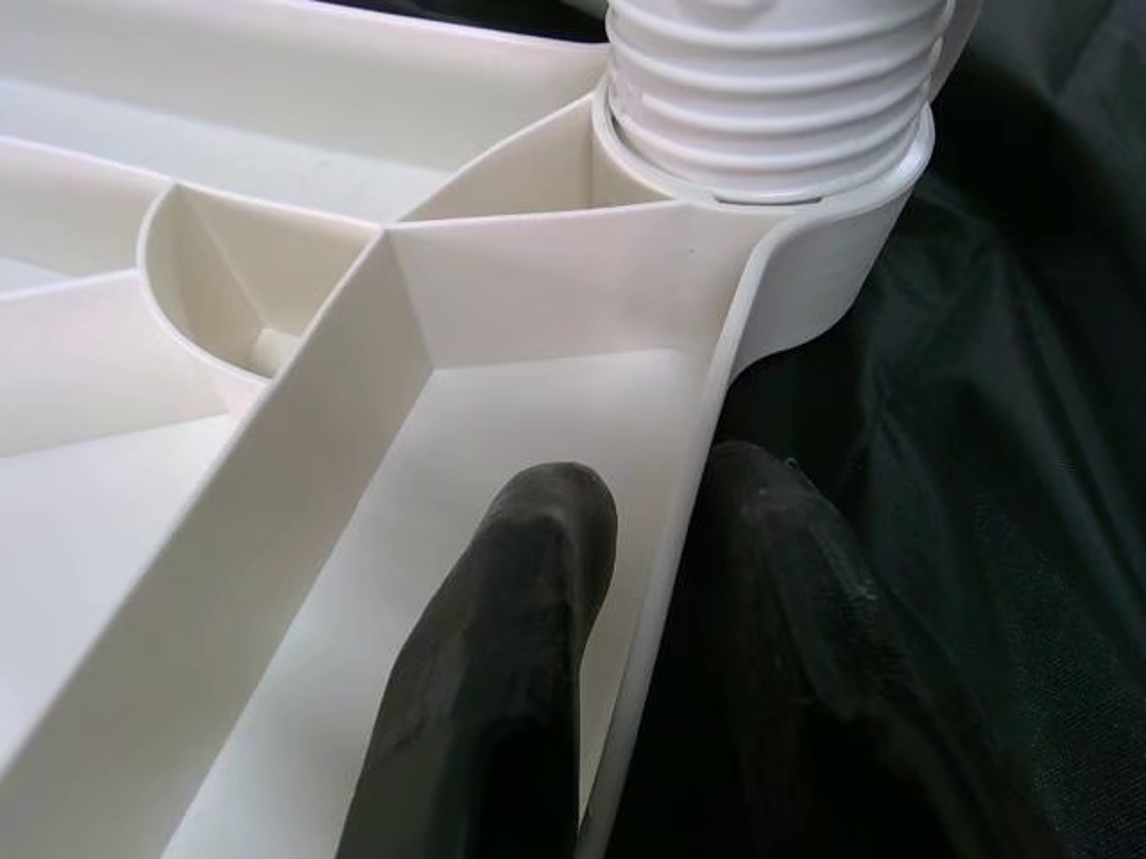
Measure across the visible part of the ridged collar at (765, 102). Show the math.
Physical size ≈ 5.5 cm
Endpoints: (607, 102), (928, 102)
Size in pixels = 928 - 607 = 321 px
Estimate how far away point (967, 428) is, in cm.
11.8
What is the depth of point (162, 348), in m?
0.137
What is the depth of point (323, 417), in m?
0.123
